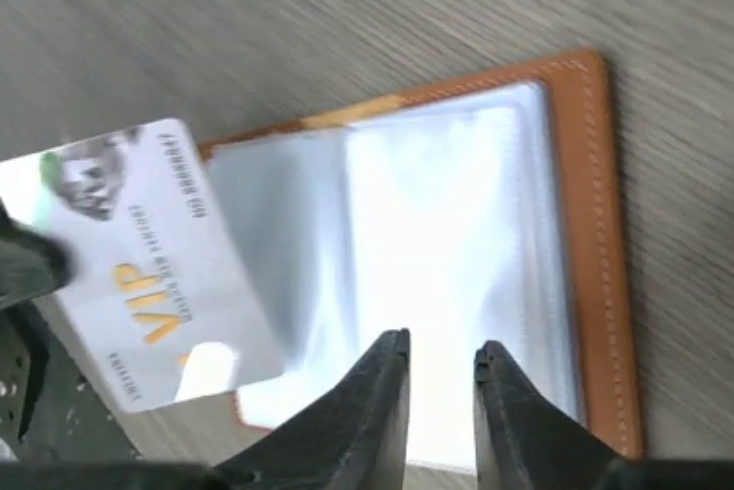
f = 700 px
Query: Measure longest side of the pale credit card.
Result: 8.1 centimetres
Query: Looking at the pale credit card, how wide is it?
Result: 5.3 centimetres
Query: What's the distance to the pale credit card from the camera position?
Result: 20.2 centimetres
